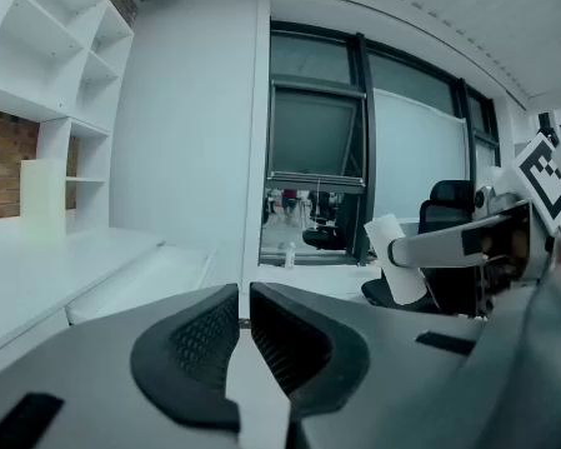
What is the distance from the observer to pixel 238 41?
0.935 m

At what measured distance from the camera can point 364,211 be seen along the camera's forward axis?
1.673 meters

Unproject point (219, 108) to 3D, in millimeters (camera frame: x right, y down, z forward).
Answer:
(-365, -734, 1005)

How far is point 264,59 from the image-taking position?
1.000 meters

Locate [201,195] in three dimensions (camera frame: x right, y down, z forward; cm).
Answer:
(-48.1, -17.2, 108.1)

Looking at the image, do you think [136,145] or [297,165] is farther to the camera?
[297,165]

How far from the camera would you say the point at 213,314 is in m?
0.082

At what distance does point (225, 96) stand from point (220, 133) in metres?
0.254

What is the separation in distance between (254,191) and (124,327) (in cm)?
113.5

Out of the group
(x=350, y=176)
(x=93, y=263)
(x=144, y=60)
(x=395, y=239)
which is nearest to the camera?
(x=395, y=239)

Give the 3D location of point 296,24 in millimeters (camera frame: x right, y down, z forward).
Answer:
(265, -1841, 1221)

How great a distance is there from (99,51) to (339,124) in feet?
6.215

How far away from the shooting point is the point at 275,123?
1423 millimetres

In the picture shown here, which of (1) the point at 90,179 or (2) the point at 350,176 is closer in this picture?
(1) the point at 90,179

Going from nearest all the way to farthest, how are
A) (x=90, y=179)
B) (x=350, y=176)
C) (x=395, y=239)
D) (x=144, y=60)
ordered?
(x=395, y=239)
(x=90, y=179)
(x=144, y=60)
(x=350, y=176)

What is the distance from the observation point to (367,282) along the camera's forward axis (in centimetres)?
128.1

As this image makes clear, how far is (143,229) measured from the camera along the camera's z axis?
102.3cm

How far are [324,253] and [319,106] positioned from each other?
1.307 meters

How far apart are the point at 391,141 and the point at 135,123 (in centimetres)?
222.1

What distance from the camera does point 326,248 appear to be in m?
1.785

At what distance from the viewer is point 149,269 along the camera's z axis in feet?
2.253

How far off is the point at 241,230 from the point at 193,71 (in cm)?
112.8

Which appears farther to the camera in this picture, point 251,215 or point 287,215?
point 287,215
